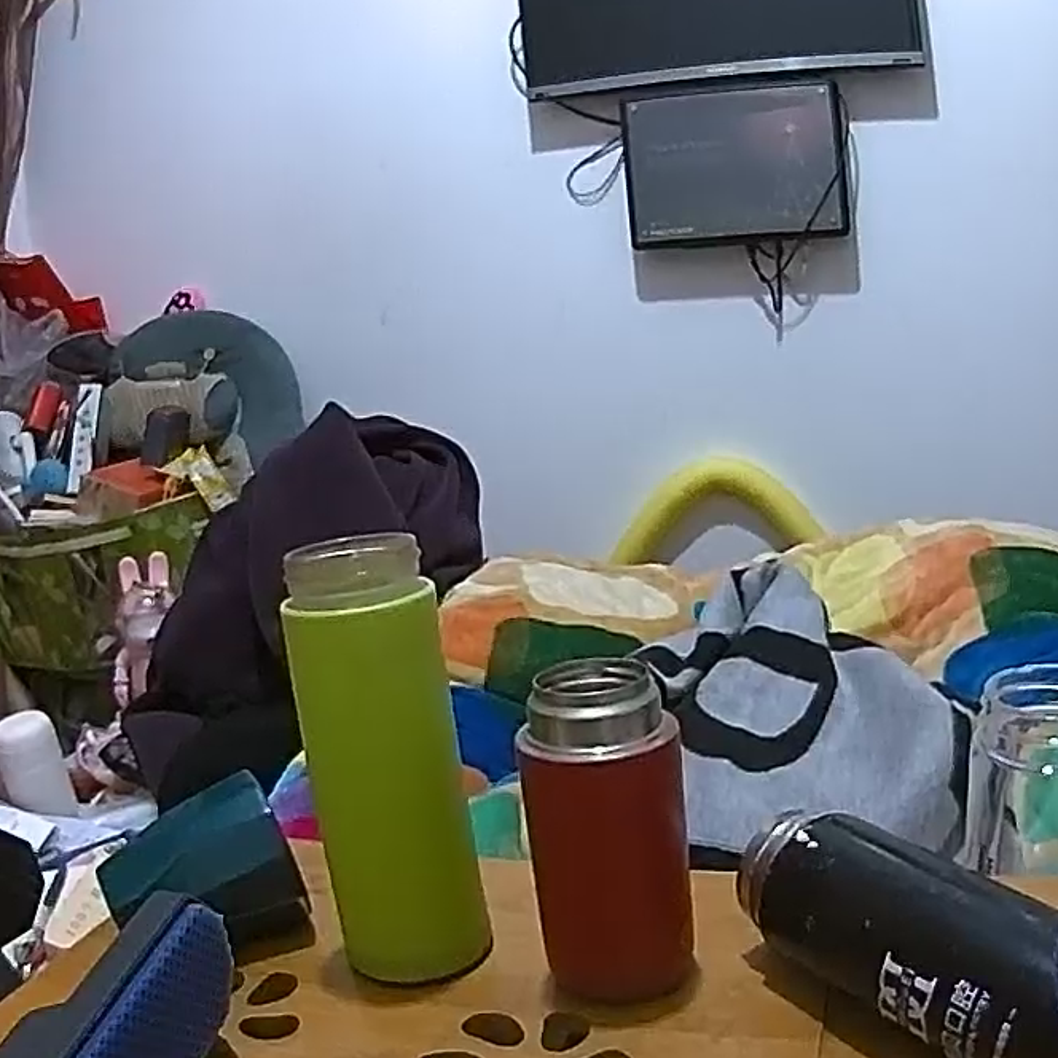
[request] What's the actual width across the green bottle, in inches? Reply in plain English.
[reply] Roughly 2.3 in.
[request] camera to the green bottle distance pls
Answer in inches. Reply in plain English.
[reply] The green bottle sits about 13.9 in away.
